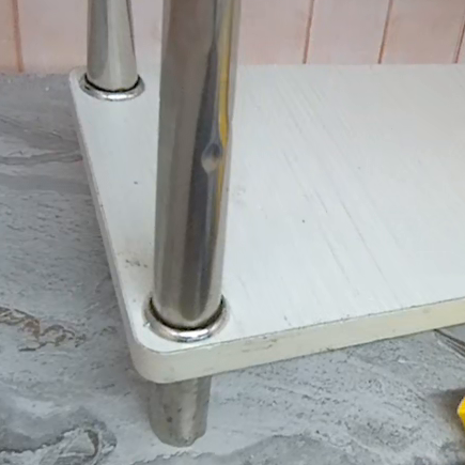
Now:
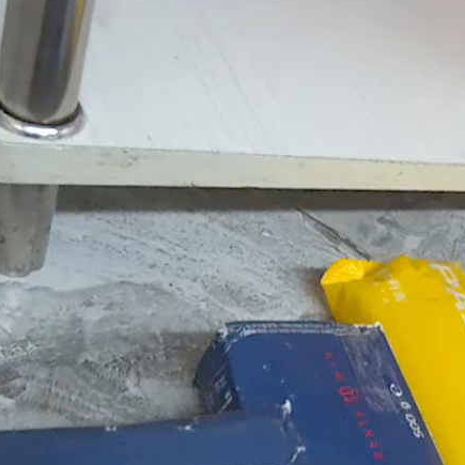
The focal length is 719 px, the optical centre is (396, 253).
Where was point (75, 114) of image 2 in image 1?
[220, 309]
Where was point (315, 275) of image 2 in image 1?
[452, 400]
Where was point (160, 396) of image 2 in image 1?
out of view
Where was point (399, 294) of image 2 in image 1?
out of view
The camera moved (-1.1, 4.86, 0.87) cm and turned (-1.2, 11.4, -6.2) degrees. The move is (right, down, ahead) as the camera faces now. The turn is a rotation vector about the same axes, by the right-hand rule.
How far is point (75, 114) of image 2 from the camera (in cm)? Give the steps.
Same point in image 1: (220, 309)
Lens distortion: small, but non-square pixels can throw off triangulation
Depth by eye ≈ 24.5 cm
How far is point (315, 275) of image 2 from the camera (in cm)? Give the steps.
Same point in image 1: (452, 400)
Lens distortion: small, but non-square pixels can throw off triangulation
Depth by eye ≈ 34.9 cm
